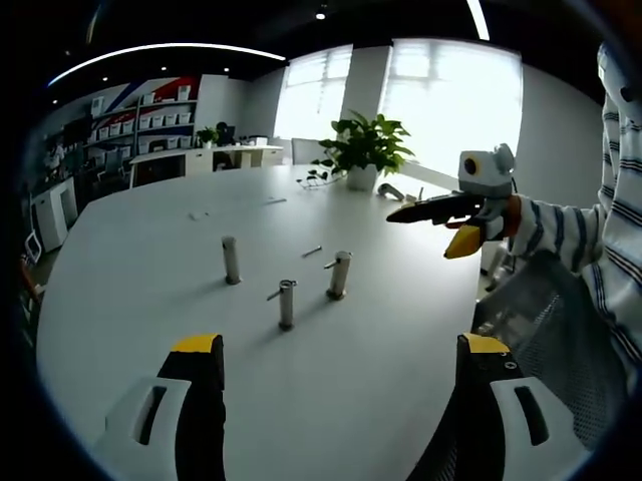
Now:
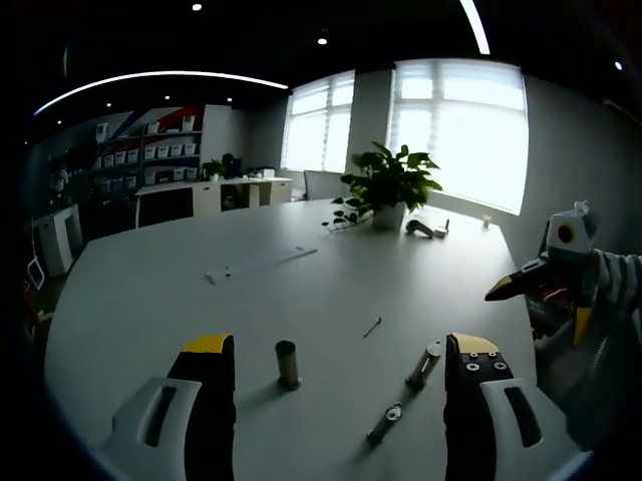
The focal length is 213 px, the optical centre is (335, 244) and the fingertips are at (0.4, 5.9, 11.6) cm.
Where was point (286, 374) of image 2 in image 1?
[228, 266]
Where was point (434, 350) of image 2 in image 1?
[343, 255]
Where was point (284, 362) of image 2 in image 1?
[227, 252]
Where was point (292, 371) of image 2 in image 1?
[233, 265]
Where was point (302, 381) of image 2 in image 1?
[242, 280]
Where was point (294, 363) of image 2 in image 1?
[234, 255]
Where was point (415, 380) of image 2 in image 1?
[332, 289]
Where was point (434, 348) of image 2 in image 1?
[344, 254]
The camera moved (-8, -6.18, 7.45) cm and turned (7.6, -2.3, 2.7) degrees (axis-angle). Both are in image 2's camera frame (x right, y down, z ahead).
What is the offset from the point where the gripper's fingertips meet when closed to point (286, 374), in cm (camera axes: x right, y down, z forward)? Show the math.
Same point in image 1: (228, 266)
Lens distortion: too large to triangulate
Depth: about 18.2 cm
Right of the camera: about -5.0 cm
Down from the camera: about 13.1 cm
From the fingertips = (right, down, depth) - fingertips = (-5.0, 13.1, 18.2) - (0.4, 5.9, 11.6) = (-5.4, 7.2, 6.6) cm
Would the fingertips close on that exact spot? no
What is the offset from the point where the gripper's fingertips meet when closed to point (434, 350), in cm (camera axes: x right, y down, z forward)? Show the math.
Same point in image 1: (343, 255)
Lens distortion: too large to triangulate
Depth: about 18.4 cm
Right of the camera: about 10.3 cm
Down from the camera: about 11.0 cm
From the fingertips = (right, down, depth) - fingertips = (10.3, 11.0, 18.4) - (0.4, 5.9, 11.6) = (9.9, 5.1, 6.8) cm
Would the fingertips close on that exact spot? no
